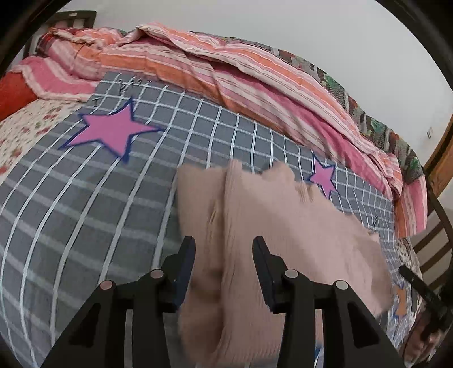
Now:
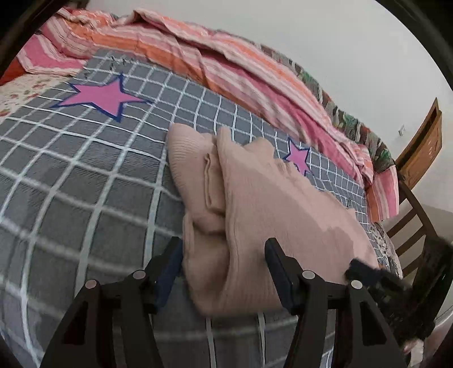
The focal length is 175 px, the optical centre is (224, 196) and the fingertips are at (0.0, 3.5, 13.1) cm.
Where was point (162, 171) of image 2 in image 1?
[166, 221]
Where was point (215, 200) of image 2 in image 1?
[214, 258]
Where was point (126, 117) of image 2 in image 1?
[135, 154]
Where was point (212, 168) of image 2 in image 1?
[216, 217]
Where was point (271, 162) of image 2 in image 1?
[290, 188]
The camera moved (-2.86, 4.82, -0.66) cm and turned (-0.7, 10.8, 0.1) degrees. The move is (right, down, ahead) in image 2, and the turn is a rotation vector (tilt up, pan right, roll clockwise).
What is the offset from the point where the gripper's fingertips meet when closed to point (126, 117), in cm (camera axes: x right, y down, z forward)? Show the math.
Same point in image 1: (135, 154)
Lens distortion: too large to triangulate
Depth by eye ≈ 19.4 cm
Right of the camera ≈ -13.4 cm
Down from the camera ≈ -10.9 cm
Offset = (right, down, depth) - fingertips = (-13.4, -10.9, 19.4) - (0.0, 3.5, 13.1) = (-13.4, -14.4, 6.3) cm
Is that point where the fingertips would close? no
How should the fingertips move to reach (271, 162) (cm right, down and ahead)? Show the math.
Same point in image 1: (290, 188)
Lens distortion: too large to triangulate
Depth by eye ≈ 29.7 cm
Right of the camera ≈ 8.4 cm
Down from the camera ≈ -6.1 cm
Offset = (right, down, depth) - fingertips = (8.4, -6.1, 29.7) - (0.0, 3.5, 13.1) = (8.4, -9.6, 16.6) cm
Is that point where the fingertips would close? no
